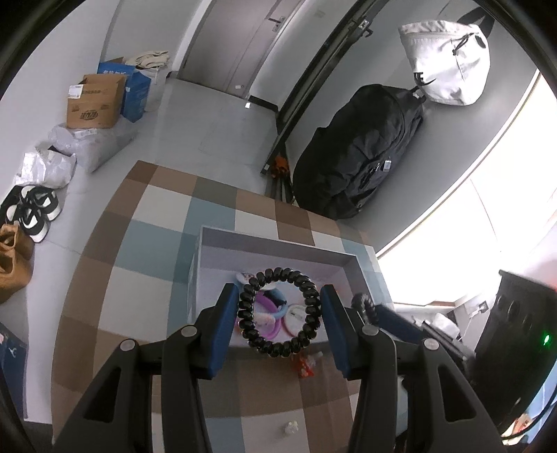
How much distance separates the camera from the surface at (190, 135)? Report lengths in mm. Answer in JSON. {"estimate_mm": 1110}
I want to know how far the surface at (253, 90) is from the camera. Report lengths in mm. Answer in JSON. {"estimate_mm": 1943}
Please tell me the depth of the surface at (219, 68) as seen from the camera. Report lengths in mm. Answer in JSON. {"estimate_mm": 1685}
The surface at (235, 179) vs the surface at (274, 318): is the first one farther from the camera? Answer in JSON. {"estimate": true}
Along the viewing direction, how far away is the surface at (139, 235)? Report lengths in mm. Answer in JSON. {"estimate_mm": 193}
So how far away from us is the surface at (271, 334) in this picture? Report lengths in mm. Answer in JSON. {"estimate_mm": 189}
